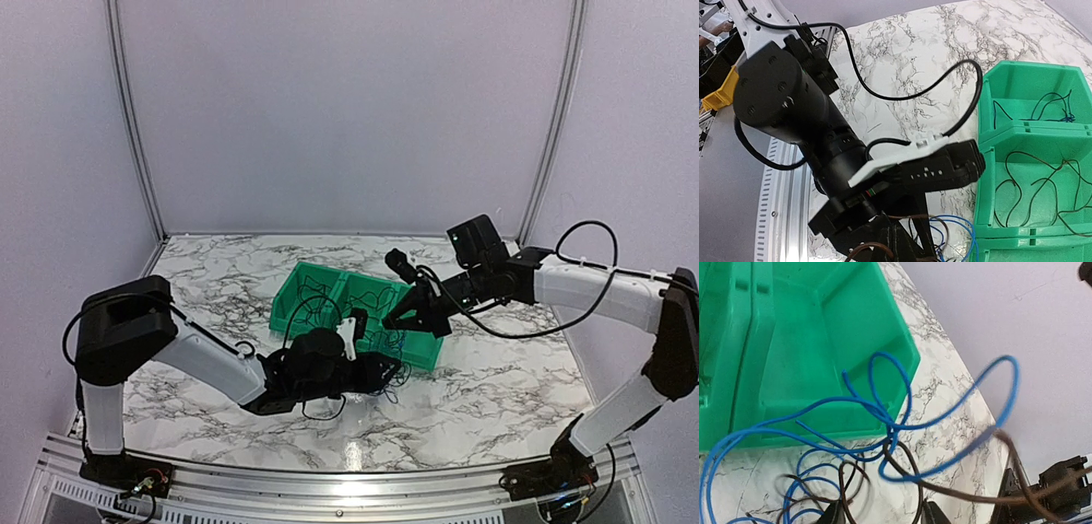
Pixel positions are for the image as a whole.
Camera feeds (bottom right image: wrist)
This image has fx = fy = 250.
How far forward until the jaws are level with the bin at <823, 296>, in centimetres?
Looks like 19.5 cm.
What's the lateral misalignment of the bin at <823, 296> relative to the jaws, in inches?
2.4 in to the left, roughly.
